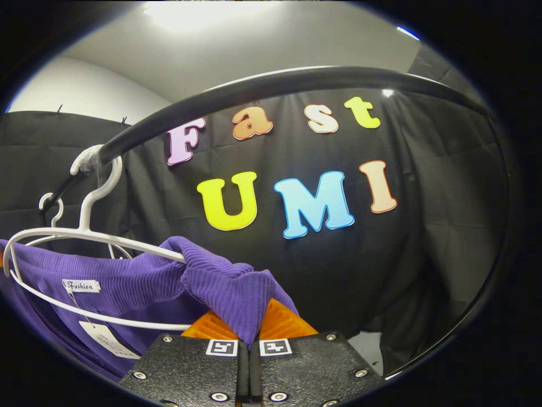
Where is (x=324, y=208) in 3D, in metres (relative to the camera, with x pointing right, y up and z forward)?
(0.252, -0.027, 0.818)

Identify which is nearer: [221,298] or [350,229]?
[221,298]

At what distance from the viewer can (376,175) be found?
816 mm

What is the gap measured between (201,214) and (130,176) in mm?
622

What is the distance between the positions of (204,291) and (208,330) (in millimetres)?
31

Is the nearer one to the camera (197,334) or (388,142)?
(197,334)

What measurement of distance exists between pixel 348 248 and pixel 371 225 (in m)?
0.17

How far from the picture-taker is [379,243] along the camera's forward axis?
777 mm

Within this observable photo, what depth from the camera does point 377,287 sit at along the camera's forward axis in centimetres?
75.1

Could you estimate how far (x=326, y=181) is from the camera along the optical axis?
831mm

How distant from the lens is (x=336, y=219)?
2.650 ft

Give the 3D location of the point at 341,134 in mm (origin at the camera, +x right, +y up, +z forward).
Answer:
(390, 420, 866)

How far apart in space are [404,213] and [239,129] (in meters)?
1.04

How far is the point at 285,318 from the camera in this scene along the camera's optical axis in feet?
0.31

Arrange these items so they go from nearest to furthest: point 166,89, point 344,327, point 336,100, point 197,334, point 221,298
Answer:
point 197,334 → point 221,298 → point 344,327 → point 336,100 → point 166,89

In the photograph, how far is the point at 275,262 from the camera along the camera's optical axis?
78.8 centimetres

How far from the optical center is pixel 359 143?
847mm

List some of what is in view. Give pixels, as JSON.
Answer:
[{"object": "white hanger", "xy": [83, 232]}, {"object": "black rail", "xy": [247, 91]}]
